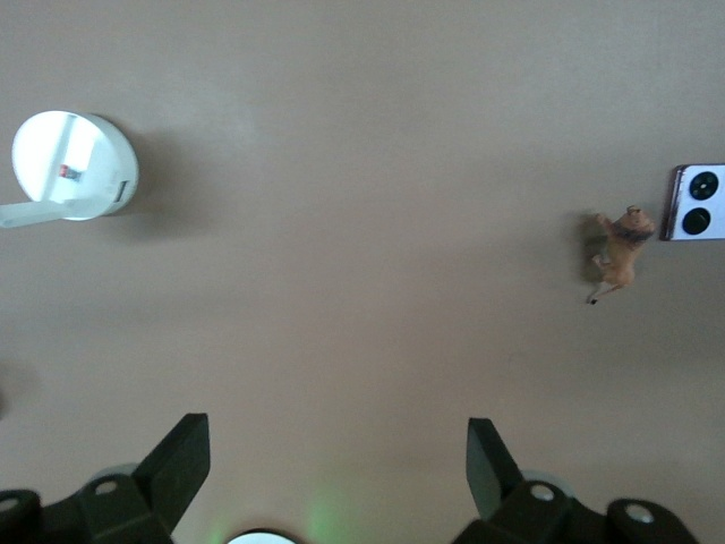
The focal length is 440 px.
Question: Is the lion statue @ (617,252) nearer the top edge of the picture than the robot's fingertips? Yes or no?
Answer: Yes

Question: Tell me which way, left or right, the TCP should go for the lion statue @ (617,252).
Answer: Right

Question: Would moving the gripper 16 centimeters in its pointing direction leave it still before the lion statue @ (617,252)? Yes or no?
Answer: Yes

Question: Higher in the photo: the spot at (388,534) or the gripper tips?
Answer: The gripper tips

